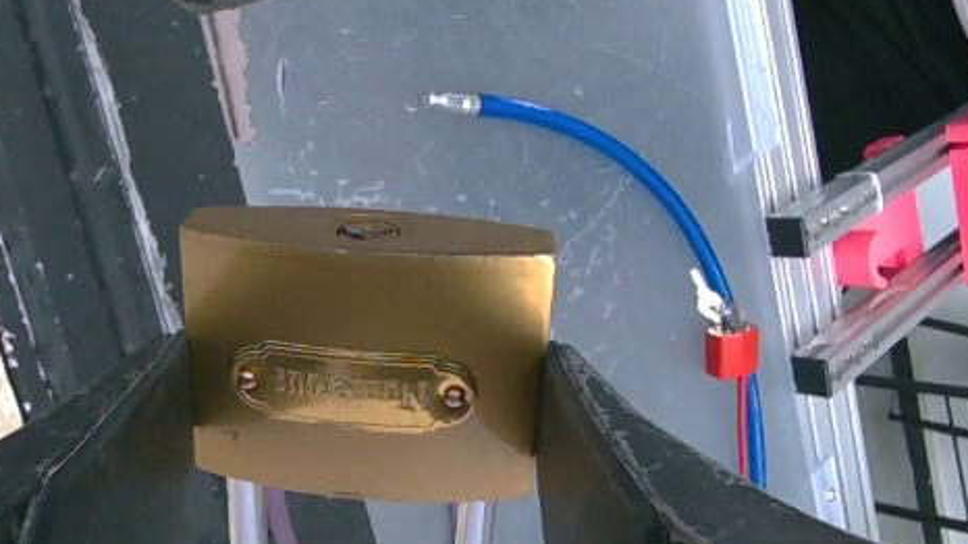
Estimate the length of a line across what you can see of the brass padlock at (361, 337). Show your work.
Real span ≈ 4.5 cm
Edge pixels: (351, 494), (370, 212)
Span in pixels = √((370 - 351)² + (494 - 212)²) = 283 px
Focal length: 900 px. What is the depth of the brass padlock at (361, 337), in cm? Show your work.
Distance = focal length × real span / span in pixels = 900 × 4.5 / 283 = 14.3 cm
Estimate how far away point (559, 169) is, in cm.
51.0
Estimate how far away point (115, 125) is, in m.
0.353
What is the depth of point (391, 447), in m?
0.139
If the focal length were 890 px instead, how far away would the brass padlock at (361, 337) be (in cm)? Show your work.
Distance = focal length × real span / span in pixels = 890 × 4.5 / 283 = 14.2 cm
